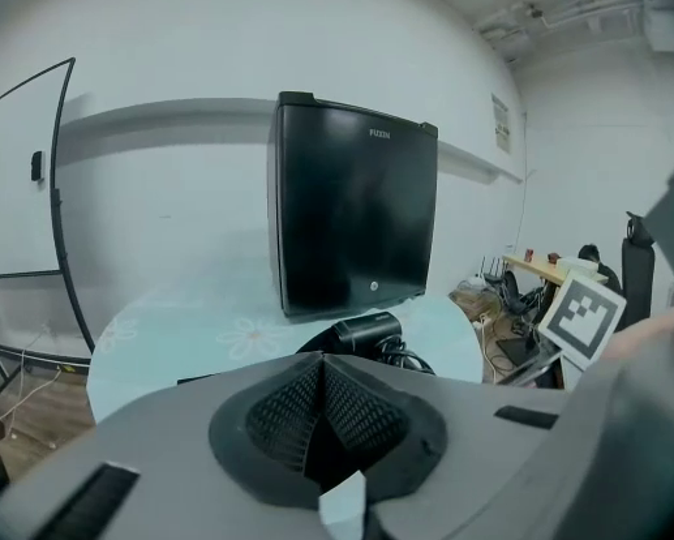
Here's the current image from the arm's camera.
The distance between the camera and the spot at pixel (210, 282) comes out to sixty-three centimetres.
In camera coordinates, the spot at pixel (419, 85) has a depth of eighty-eight centimetres.
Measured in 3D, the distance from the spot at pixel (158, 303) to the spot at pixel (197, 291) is thirteen centimetres.
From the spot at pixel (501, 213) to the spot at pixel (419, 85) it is one hundred seventy-eight centimetres.
